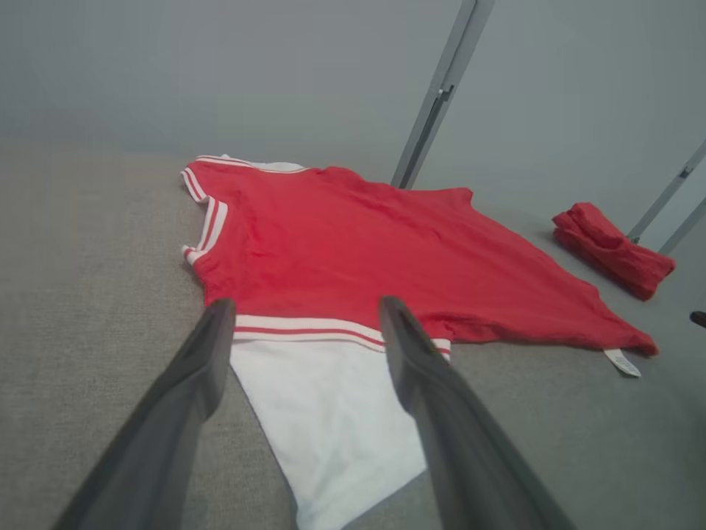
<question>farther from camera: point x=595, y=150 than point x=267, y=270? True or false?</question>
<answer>true</answer>
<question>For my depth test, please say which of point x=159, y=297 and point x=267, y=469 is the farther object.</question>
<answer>point x=159, y=297</answer>
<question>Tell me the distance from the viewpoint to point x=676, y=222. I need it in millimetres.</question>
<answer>1241 mm</answer>
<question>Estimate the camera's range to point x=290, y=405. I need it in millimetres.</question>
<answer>194 mm</answer>
